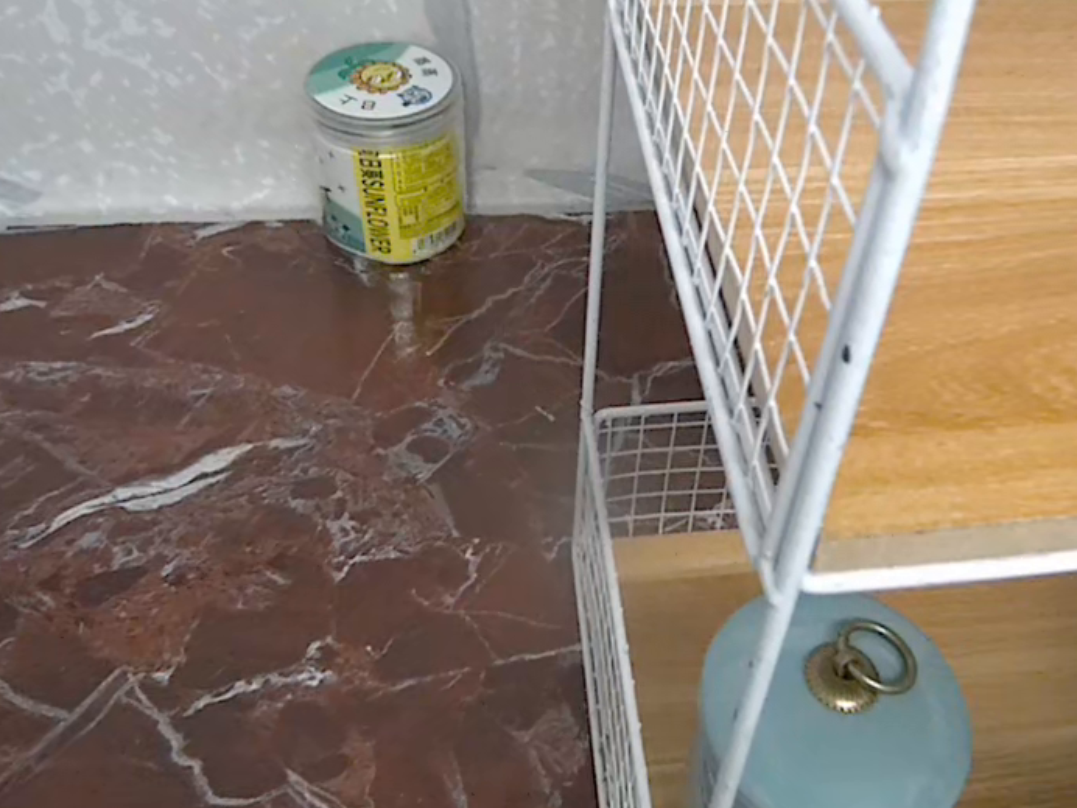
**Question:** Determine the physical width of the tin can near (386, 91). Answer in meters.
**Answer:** Looks like 0.073 meters.

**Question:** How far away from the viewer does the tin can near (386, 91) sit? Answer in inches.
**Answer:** Its depth is about 21.5 inches.

